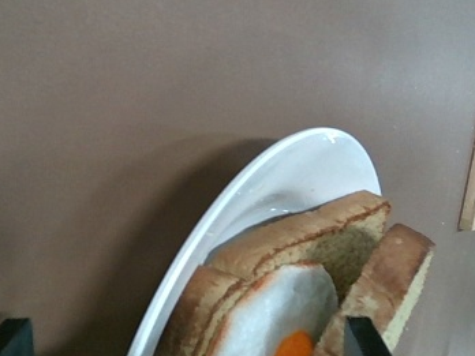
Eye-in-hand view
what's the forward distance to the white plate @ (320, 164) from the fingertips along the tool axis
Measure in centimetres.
Roughly 8.4 cm
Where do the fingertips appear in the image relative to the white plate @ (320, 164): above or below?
Below
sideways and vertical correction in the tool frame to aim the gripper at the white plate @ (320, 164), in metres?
Right 0.055 m, up 0.039 m
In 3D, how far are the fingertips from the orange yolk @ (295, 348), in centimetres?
Roughly 7.4 cm
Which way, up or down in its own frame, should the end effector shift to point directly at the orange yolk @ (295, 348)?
Down
